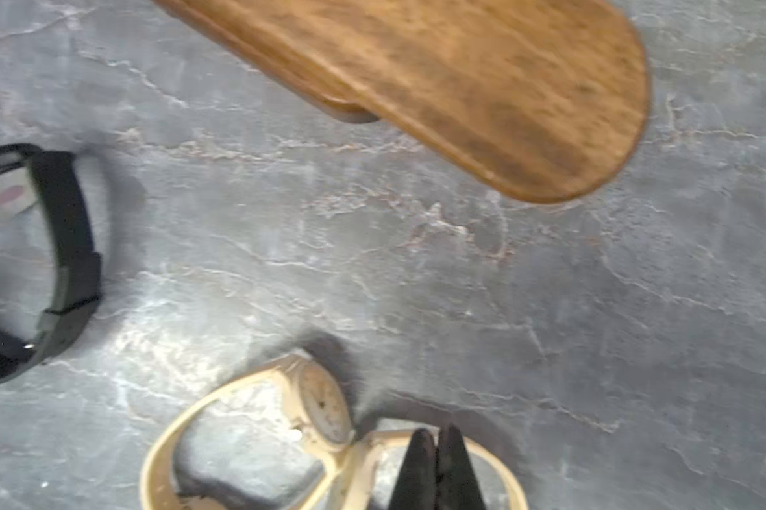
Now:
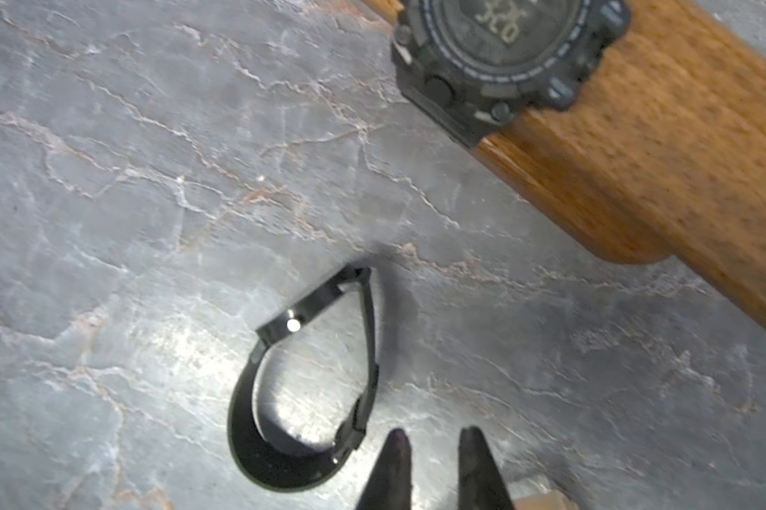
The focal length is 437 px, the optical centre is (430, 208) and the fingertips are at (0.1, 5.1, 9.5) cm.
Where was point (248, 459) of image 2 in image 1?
out of view
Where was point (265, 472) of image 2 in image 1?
out of view
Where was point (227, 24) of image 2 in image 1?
out of view
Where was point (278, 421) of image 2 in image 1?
[5, 327]
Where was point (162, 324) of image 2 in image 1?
out of view
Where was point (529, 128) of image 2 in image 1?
out of view
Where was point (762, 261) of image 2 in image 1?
[325, 29]
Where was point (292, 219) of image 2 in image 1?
[2, 118]
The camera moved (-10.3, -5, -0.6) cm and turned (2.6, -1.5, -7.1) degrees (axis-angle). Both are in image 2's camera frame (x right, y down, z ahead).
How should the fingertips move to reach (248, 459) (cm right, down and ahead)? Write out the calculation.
Match in image 1: out of view, so can't triangulate
Depth by eye ≈ 16.0 cm
Right of the camera ≈ -6.7 cm
Down from the camera ≈ 8.6 cm
Offset = (right, down, depth) - fingertips = (-6.7, 8.6, 16.0) - (0.1, 5.1, 9.5) = (-6.8, 3.5, 6.5) cm
Would the fingertips close on that exact spot? no
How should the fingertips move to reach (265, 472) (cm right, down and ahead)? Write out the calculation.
Match in image 1: out of view, so can't triangulate
Depth by eye ≈ 16.1 cm
Right of the camera ≈ -6.1 cm
Down from the camera ≈ 9.1 cm
Offset = (right, down, depth) - fingertips = (-6.1, 9.1, 16.1) - (0.1, 5.1, 9.5) = (-6.2, 4.0, 6.6) cm
Would the fingertips close on that exact spot? no
